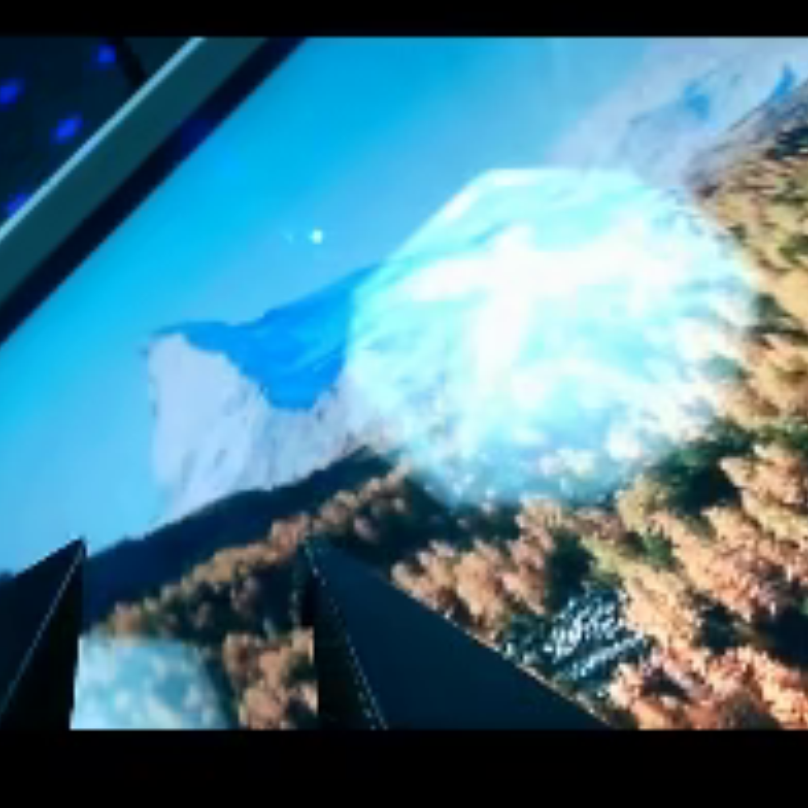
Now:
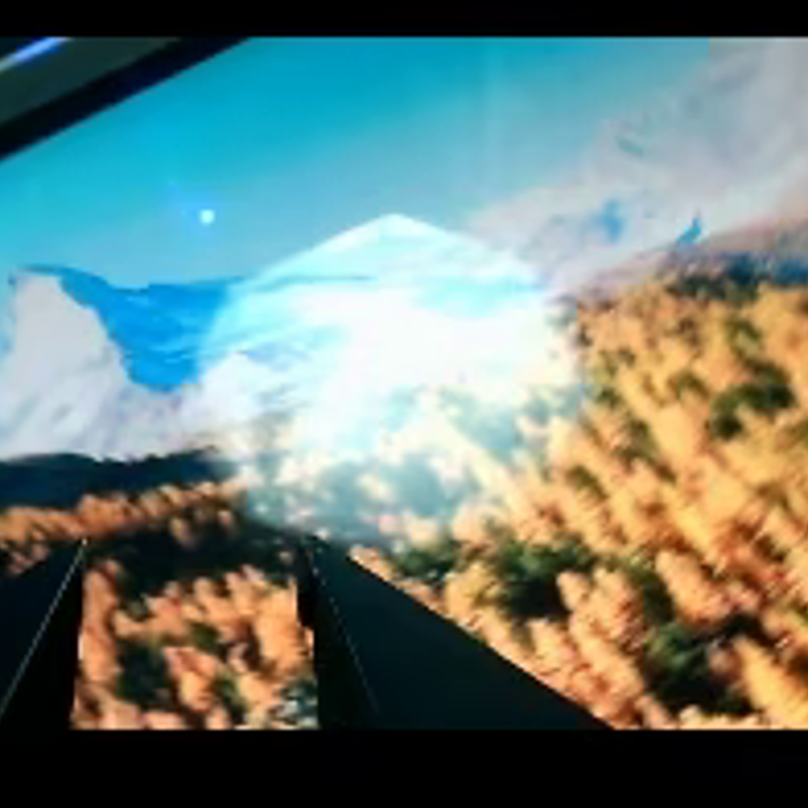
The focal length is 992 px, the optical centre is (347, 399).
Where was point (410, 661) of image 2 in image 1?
on the gripper
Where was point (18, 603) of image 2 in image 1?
on the gripper
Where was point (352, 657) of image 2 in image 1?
on the gripper
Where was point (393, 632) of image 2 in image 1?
on the gripper
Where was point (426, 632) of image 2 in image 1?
on the gripper
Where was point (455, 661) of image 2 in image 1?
on the gripper
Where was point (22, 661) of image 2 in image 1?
on the gripper
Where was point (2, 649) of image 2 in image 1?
on the gripper
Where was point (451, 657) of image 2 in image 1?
on the gripper
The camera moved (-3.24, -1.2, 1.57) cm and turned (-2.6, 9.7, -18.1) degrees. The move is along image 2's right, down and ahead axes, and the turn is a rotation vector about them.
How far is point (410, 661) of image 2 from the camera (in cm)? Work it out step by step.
Match in image 1: it moves with the camera, so can't triangulate
Depth by eye ≈ 11.5 cm
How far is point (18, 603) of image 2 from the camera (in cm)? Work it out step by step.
Match in image 1: it moves with the camera, so can't triangulate
Depth by eye ≈ 13.1 cm
